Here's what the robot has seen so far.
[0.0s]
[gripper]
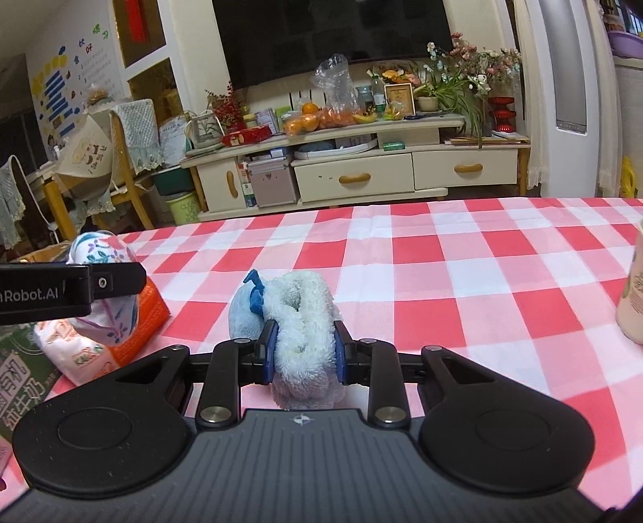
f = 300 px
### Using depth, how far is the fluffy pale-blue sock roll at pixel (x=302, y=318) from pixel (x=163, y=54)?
Straight line: 195cm.

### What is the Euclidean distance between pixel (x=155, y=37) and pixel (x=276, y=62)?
Close to 86cm.

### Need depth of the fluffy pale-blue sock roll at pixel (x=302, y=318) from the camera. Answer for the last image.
I'd estimate 13cm.

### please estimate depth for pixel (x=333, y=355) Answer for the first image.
10cm.

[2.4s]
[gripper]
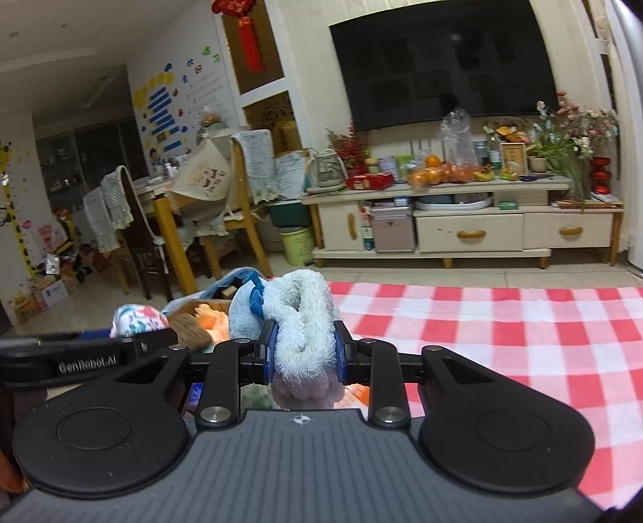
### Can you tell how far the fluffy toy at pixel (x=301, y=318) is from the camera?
About 13cm.

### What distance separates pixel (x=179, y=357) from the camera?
The depth is 8cm.

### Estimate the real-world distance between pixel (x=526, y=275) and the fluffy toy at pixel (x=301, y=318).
I'd say 138cm.

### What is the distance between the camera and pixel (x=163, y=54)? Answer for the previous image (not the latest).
Roughly 135cm from the viewpoint.

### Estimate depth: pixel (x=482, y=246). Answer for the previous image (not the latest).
About 27cm from the camera.

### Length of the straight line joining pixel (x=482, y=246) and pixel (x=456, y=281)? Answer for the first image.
7cm

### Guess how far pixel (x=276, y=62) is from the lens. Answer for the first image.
It's 128cm away.

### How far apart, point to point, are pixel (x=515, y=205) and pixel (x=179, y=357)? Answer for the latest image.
It comes to 142cm.

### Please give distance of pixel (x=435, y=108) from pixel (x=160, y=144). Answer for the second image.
Roughly 238cm.

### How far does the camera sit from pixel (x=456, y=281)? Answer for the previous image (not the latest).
Roughly 24cm.

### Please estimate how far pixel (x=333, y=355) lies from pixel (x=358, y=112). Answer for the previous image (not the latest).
It comes to 130cm.

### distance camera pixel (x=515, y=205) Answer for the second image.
It's 109cm away.

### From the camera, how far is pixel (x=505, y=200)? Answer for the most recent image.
Estimated at 113cm.

